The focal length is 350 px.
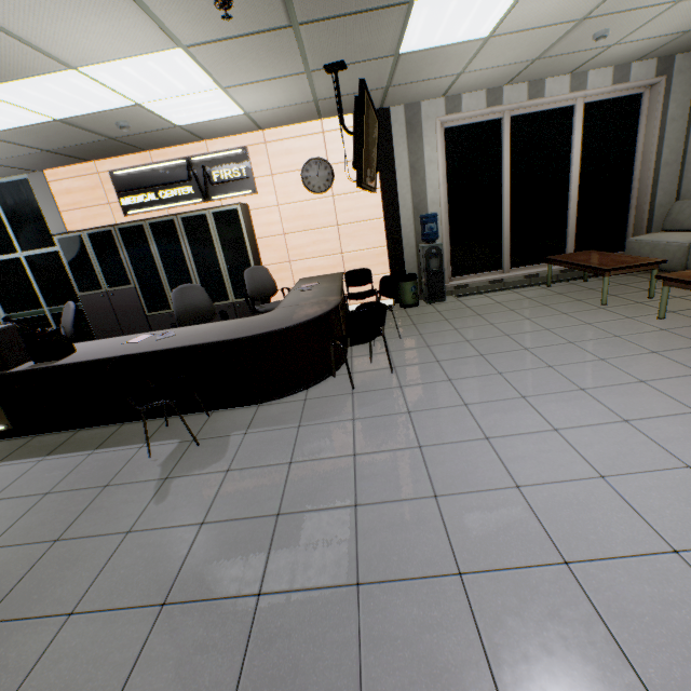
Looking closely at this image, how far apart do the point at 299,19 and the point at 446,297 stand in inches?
188

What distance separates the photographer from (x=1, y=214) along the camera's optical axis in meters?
6.30

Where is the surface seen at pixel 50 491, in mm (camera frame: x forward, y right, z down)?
(2801, -2394, 1186)

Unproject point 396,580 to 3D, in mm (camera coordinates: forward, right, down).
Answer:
(1692, 251, 1150)

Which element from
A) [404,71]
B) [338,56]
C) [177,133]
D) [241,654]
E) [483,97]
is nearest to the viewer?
[241,654]

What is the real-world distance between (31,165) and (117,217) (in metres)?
1.30

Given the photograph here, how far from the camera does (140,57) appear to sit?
3.06m

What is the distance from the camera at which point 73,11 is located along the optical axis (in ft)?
7.75

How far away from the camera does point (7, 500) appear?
278 centimetres

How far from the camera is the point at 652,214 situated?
20.4ft

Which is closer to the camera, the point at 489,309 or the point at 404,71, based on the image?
the point at 404,71

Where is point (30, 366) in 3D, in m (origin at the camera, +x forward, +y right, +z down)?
(3.55, -3.24, 0.22)

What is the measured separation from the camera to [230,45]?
10.2 feet

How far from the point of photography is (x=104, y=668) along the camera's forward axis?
1526mm

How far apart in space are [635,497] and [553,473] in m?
0.40

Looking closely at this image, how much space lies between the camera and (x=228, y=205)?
5.71 m

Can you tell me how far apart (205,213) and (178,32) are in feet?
10.3

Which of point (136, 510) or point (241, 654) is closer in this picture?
point (241, 654)

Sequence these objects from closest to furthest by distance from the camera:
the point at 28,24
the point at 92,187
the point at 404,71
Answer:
the point at 28,24
the point at 404,71
the point at 92,187

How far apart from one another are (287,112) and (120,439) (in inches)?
193

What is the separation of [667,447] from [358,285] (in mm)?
4607

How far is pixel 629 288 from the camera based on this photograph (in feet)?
17.7

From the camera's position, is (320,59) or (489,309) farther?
(489,309)
